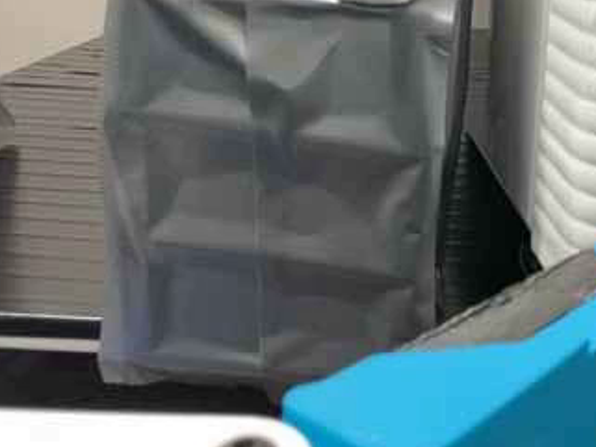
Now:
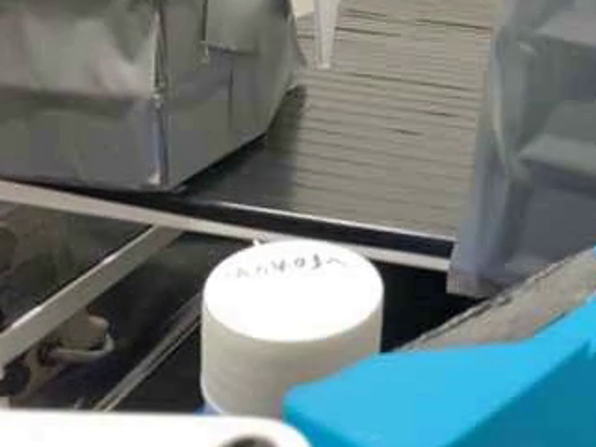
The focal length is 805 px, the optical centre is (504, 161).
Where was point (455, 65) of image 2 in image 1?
hidden
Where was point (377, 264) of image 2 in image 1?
[47, 354]
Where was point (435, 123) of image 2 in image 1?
hidden
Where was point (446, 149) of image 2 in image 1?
hidden
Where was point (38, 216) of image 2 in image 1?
out of view
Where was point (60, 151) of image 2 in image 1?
out of view
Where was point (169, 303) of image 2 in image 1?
out of view
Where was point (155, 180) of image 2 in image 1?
out of view
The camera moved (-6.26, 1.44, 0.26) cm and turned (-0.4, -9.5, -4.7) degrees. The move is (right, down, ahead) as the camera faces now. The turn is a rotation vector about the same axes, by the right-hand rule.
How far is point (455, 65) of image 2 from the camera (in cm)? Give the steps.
In image 1: hidden, so can't triangulate
Depth by eye ≈ 49.7 cm
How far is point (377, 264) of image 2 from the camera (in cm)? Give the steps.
In image 1: (47, 354)
Lens distortion: too large to triangulate
Depth by eye ≈ 28.6 cm
